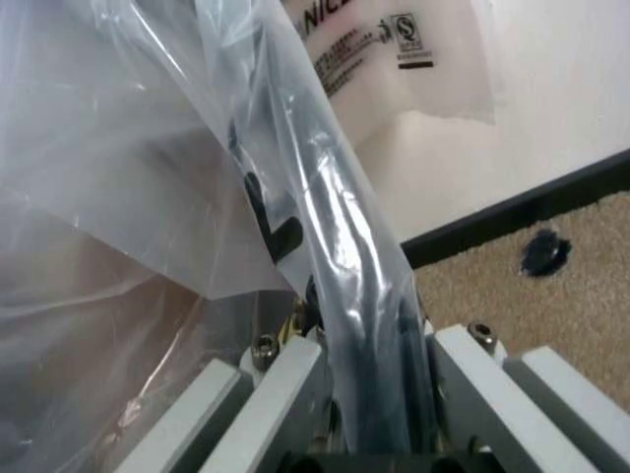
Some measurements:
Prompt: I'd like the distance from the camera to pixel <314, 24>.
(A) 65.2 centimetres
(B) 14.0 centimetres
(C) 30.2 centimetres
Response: (C) 30.2 centimetres

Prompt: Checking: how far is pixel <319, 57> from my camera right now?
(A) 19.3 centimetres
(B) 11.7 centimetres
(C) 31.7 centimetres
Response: (C) 31.7 centimetres

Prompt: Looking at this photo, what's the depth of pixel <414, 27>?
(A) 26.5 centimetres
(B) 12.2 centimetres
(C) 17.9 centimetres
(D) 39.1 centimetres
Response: (A) 26.5 centimetres

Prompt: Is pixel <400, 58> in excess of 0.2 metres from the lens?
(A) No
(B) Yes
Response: (B) Yes

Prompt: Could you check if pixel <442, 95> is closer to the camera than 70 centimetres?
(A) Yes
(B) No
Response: (A) Yes

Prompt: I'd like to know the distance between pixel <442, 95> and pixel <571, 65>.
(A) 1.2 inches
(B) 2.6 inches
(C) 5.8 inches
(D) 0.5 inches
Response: (C) 5.8 inches

